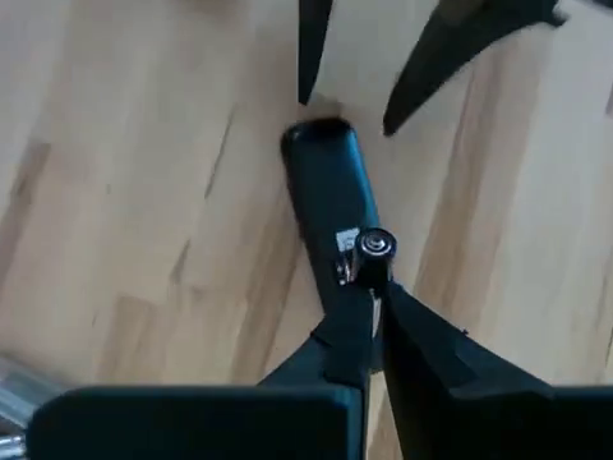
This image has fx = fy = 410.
* **measured distance the spot at pixel (65, 337) to the battery at (376, 245) (cm):** 19.1
* **further back: the remote at (335, 192) or the battery at (376, 245):** remote
* **the spot at pixel (281, 290) z distance from camera (cm):** 23.0
* **distance from the remote at (335, 192) to the spot at pixel (38, 83) (cm):** 16.3
* **dist the spot at pixel (469, 372) to the spot at pixel (351, 219) (cm):** 15.8
